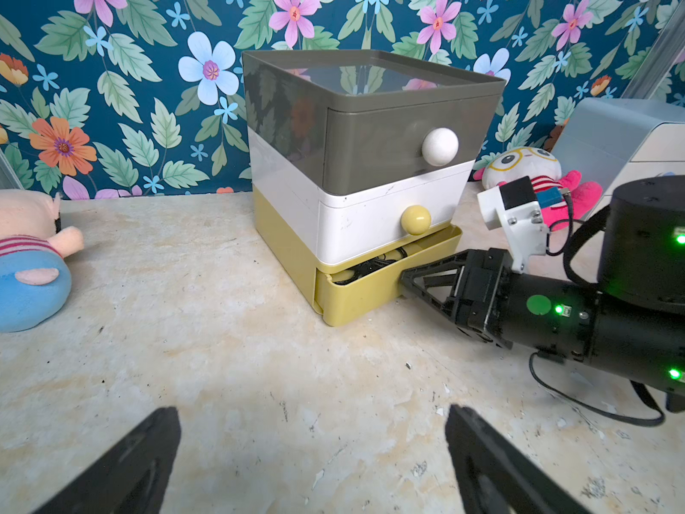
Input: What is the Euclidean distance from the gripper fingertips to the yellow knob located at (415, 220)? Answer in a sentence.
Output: From the fingertips, the distance to the yellow knob located at (415, 220) comes to 22.5 cm.
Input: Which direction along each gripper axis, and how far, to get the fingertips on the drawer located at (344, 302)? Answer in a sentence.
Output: Go 2.7 cm to the right, 8.3 cm down and 18.2 cm forward.
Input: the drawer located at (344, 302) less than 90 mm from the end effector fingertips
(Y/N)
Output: N
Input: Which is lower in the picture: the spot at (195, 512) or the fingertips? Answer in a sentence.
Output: In the picture, the spot at (195, 512) appears lower than the fingertips.
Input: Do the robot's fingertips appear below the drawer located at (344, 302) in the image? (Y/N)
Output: Y.
